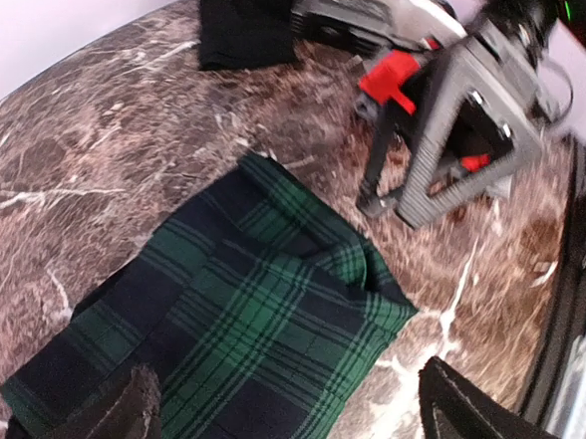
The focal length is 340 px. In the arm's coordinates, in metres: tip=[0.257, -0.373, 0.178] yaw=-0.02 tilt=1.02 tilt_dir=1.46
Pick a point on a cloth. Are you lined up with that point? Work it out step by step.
Cloth: pixel (261, 309)
Spot straight below the gripper: (264, 393)
Offset right in the image ≈ -0.002 m
Offset up in the image ≈ 0.054 m
Image right, in the arm's axes = (cos(yaw), sin(yaw)) = (cos(-0.02), sin(-0.02)) = (1.000, -0.020)
Image up, in the arm's axes = (-sin(yaw), cos(yaw)) = (0.020, 1.000)
Move = offset right × image right + offset up × image up = -0.002 × (1.000, -0.020) + 0.054 × (0.020, 1.000) = (-0.001, 0.054) m
New position = tip + move = (0.257, -0.373) + (-0.001, 0.054) = (0.256, -0.319) m
Distance to move = √((-0.001)² + 0.054²) = 0.054 m
Lined up (within 0.02 m)? 0.054 ≥ 0.02, so no
